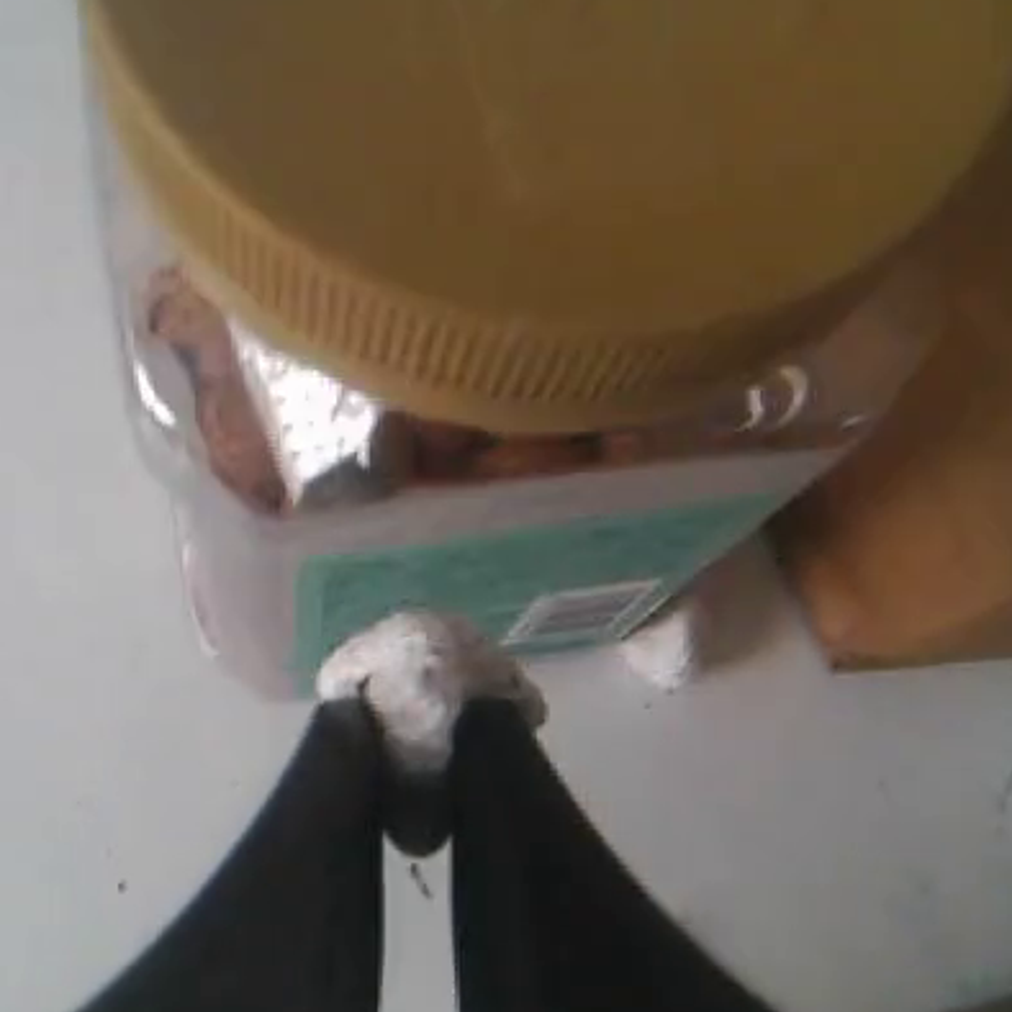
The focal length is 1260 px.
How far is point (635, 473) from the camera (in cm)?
14.5
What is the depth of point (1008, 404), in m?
0.19
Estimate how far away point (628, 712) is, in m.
0.26
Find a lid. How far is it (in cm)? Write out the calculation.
Pixel: (522, 160)
Opposite edges: (134, 164), (967, 164)
Apparent size = 967 - 134 = 833 px
Actual size: about 7.6 cm
Distance = focal length * actual size / apparent size = 1260 * 7.6 / 833 = 11.5 cm
